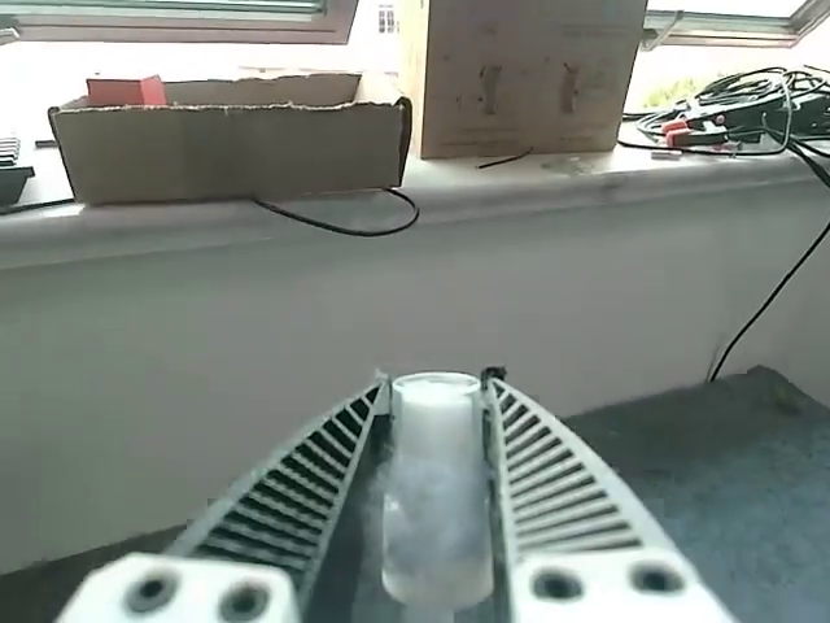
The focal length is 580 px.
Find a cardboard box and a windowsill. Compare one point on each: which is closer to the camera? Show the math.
Cardboard box: pixel (287, 136), depth ≈ 31.9 cm
Windowsill: pixel (450, 191), depth ≈ 39.8 cm
Depths: 31.9 < 39.8
Answer: cardboard box
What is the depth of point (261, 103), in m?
0.417
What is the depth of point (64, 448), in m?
0.391
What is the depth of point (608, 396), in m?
0.607
